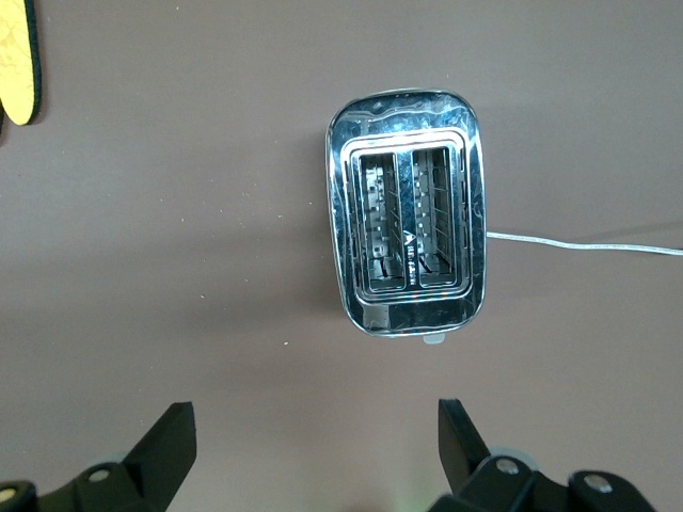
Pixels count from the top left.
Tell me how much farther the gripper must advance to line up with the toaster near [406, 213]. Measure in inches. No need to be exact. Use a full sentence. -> Ignoring sideways offset, the toaster near [406, 213] is ahead of the fingertips along the tool axis by 10 in.
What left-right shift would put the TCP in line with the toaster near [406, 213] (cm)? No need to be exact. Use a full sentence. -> Compared with the fingertips, the toaster near [406, 213] sits off to the side by 7 cm to the right.
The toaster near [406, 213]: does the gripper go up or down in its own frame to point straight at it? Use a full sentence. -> To aim directly at the toaster near [406, 213], the end effector must shift, in its own frame, up.
